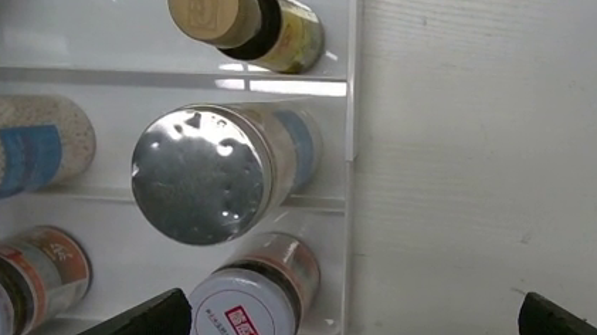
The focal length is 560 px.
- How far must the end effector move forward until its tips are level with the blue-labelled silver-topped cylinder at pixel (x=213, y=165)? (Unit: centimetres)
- 8.2 cm.
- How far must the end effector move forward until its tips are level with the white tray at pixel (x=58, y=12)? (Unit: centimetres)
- 25.8 cm.
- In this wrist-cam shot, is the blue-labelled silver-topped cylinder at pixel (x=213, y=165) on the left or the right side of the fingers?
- Left.
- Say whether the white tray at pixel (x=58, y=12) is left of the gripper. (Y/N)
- Y.
